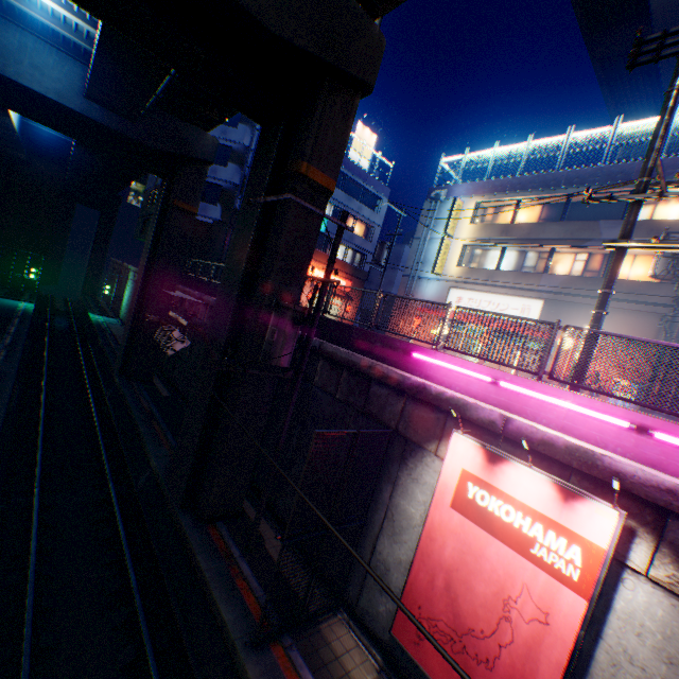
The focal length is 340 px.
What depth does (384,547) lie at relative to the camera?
8.15m

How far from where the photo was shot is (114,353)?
82.5 feet

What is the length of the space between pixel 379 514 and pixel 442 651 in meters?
6.81

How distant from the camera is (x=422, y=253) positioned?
25.4 meters

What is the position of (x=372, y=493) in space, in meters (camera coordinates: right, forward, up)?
(0.84, 8.49, -3.86)

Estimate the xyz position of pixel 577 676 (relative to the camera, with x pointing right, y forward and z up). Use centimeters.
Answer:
(367, 523, -519)

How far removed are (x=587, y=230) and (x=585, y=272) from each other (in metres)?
2.20

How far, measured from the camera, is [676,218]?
53.5 ft

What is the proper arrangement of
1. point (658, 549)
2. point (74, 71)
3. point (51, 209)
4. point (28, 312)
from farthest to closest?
point (51, 209), point (28, 312), point (74, 71), point (658, 549)

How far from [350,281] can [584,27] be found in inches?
1009

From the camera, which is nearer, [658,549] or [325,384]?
[658,549]

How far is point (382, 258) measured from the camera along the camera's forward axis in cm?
2408

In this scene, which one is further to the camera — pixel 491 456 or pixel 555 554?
pixel 491 456

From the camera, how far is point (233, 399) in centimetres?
1023

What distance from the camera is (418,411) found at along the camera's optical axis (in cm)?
805

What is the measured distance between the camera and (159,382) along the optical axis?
21.8 meters

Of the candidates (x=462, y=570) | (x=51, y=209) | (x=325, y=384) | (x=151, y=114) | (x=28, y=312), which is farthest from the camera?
(x=51, y=209)

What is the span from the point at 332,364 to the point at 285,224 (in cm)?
440

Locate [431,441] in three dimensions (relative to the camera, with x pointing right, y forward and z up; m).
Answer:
(2.07, 7.68, -2.31)

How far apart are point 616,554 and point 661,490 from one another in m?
1.22

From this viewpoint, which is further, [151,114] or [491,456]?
[151,114]

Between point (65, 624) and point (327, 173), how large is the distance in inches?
517

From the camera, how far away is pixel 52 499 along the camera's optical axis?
11148mm
